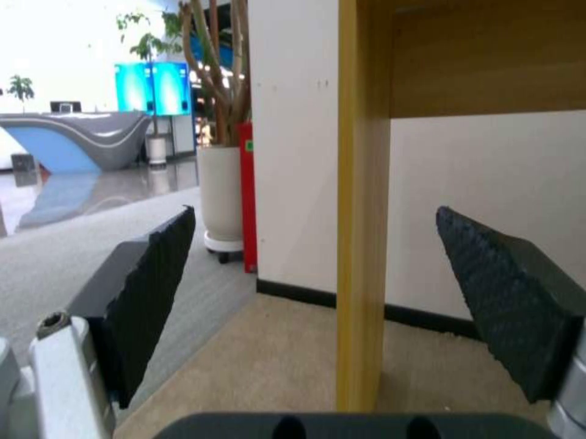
Query: I need to know: is the spot at (304, 142) over 2 m from the camera? Return a boolean.
Result: False
Query: I need to know which is nearer the camera, the spot at (225, 249) or the spot at (503, 36).
Result: spot at (503, 36)
Query: So how far away from us is the spot at (487, 40) in this picture (meters)? Roughly is fine. Digits only.
Result: 0.60
Query: Does the spot at (348, 196) appear closer to the camera than the spot at (79, 249) in this picture? Return a boolean.
Result: True
